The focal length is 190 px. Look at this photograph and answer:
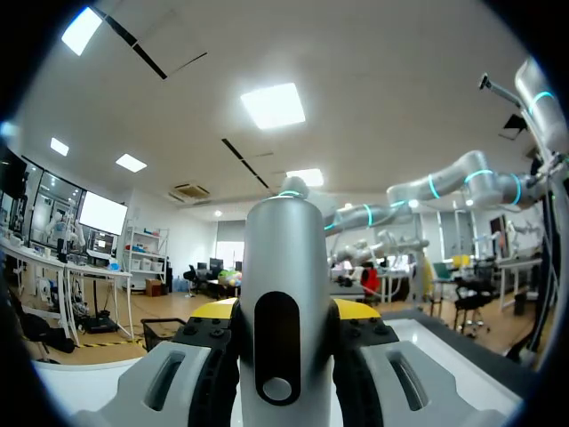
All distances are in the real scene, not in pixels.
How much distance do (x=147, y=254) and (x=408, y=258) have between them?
6564 mm

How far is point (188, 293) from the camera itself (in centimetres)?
443.4

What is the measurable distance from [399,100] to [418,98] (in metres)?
0.250

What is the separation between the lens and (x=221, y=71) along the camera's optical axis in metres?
1.322

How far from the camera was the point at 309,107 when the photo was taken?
1865 mm

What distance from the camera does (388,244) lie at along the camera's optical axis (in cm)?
143.7

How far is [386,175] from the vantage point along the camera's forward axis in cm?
322.7

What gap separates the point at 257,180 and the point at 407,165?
9.426ft

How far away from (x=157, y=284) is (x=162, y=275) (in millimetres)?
606

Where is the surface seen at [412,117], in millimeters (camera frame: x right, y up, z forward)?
(1573, 1299, 1745)

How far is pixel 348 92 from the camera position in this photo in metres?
1.594

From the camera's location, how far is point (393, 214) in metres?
0.673

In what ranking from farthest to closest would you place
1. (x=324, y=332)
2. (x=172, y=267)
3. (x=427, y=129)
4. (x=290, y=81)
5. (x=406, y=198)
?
1. (x=172, y=267)
2. (x=427, y=129)
3. (x=290, y=81)
4. (x=406, y=198)
5. (x=324, y=332)

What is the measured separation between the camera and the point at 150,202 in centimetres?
403.5

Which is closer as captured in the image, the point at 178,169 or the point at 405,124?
the point at 405,124

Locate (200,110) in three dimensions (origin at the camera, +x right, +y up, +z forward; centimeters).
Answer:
(-106.1, 131.3, 180.0)

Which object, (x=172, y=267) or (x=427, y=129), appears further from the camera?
(x=172, y=267)

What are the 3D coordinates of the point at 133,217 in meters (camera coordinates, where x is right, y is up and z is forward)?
(-3.880, 0.067, 3.532)

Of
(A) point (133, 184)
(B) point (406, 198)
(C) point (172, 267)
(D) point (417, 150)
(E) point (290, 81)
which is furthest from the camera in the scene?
(C) point (172, 267)

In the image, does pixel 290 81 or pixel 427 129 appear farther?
pixel 427 129

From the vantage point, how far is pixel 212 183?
12.284ft

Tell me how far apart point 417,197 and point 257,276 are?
761 millimetres

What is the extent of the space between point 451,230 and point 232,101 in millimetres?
6058
